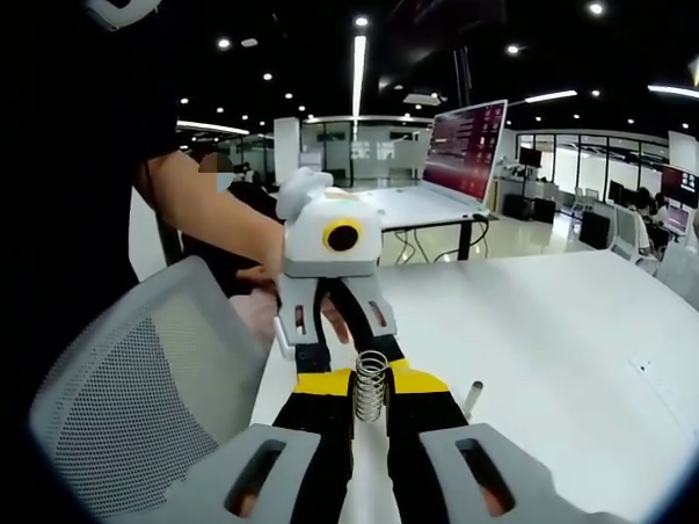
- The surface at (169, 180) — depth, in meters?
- It's about 0.242 meters away.
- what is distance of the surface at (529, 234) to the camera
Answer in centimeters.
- I'd estimate 319.4 centimeters.
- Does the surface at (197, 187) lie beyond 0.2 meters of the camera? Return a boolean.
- true
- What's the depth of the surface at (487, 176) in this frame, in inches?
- Estimated at 15.9 inches.
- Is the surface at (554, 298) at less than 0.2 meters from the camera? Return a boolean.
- false
